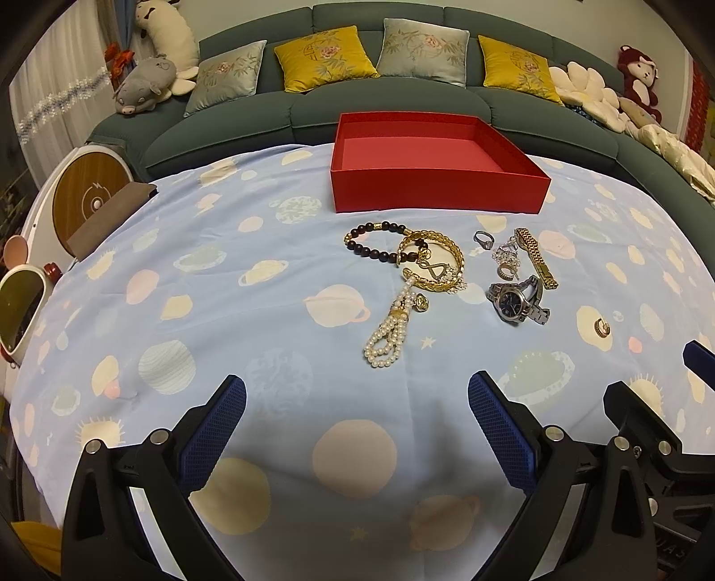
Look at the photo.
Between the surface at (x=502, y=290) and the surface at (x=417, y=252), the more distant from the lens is the surface at (x=417, y=252).
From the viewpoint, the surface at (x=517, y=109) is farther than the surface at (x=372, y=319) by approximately 52 centimeters.
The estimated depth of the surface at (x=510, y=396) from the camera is 15 centimeters.
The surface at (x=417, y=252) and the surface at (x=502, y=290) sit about 8 centimeters from each other.
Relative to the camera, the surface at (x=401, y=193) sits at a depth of 26 centimeters.
